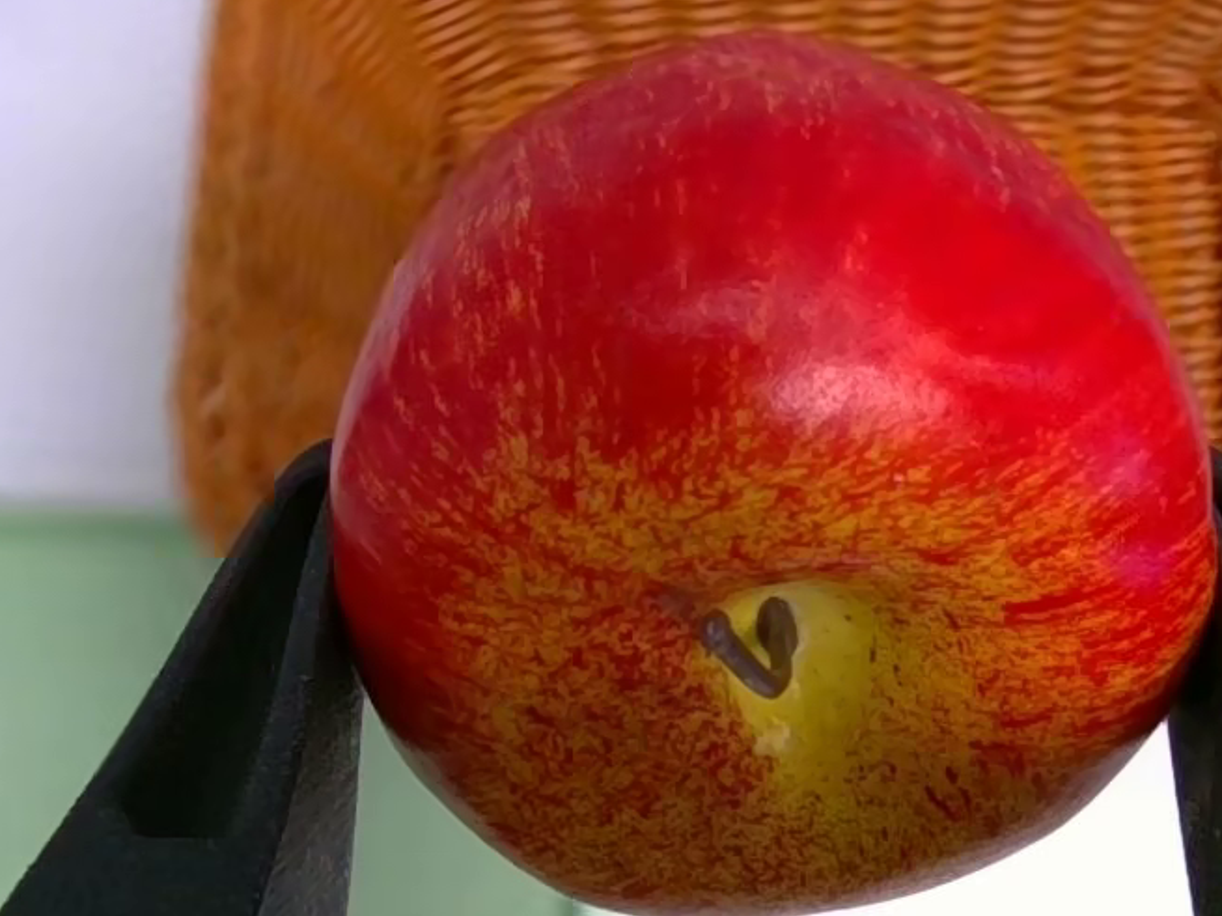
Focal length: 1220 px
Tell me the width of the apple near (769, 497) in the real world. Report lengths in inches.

~2.6in

